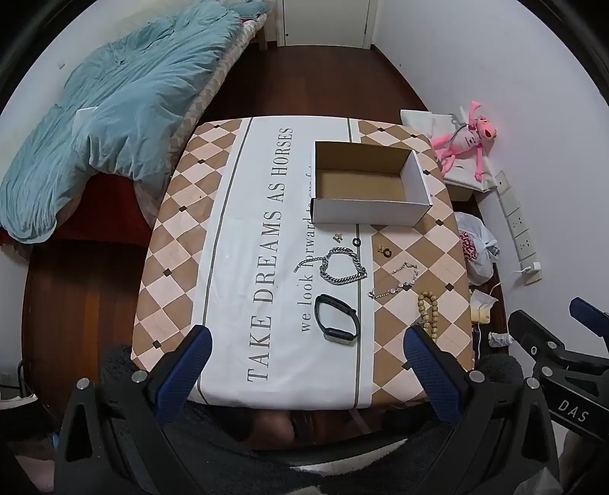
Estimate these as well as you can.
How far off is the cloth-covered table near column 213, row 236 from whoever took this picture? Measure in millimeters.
360 mm
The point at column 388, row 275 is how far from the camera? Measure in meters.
0.339 m
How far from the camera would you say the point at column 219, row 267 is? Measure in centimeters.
34.2 cm
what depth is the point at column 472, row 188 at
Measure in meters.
0.732 m
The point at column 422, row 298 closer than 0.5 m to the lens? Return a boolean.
true
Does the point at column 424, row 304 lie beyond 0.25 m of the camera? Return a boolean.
true
